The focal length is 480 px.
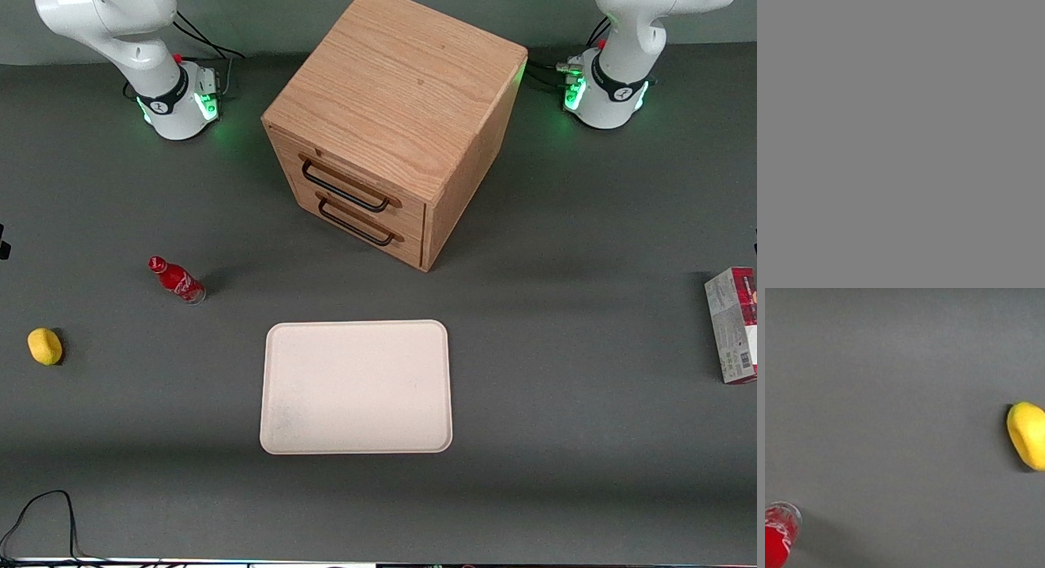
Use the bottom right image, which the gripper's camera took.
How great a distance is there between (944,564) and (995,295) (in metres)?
0.342

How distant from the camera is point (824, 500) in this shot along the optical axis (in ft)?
1.966

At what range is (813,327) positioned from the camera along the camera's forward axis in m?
0.579

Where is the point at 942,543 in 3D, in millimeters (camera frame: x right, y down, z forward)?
(47, 149, 618)

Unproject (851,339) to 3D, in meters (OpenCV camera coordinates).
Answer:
(-0.066, -0.107, 0.585)

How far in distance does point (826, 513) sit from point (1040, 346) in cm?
33.7

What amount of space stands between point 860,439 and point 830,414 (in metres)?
0.048

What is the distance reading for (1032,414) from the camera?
57.0 centimetres

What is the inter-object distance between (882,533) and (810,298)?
306 millimetres

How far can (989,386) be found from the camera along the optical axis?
1.986 ft

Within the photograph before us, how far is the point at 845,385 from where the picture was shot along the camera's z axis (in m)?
0.589

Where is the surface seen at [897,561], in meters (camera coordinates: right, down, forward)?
(-0.010, 0.172, 0.615)

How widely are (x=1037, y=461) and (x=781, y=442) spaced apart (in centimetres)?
30.8

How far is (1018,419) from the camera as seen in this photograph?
575 mm

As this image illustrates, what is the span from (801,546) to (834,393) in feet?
0.658

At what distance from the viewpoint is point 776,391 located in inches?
22.92

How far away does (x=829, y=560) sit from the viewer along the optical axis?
23.89 inches

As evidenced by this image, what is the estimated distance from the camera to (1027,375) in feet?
1.995
